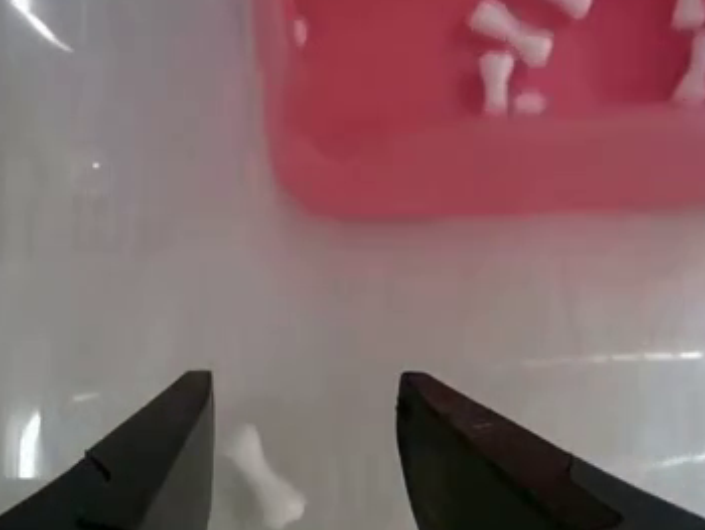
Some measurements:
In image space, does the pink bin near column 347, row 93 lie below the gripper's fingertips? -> no
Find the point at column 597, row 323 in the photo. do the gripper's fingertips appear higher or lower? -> lower
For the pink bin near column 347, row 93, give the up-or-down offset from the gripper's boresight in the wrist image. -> up: 45 mm
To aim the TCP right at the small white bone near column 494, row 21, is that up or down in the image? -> up
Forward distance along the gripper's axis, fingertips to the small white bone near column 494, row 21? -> about 107 mm
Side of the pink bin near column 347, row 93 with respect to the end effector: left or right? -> right
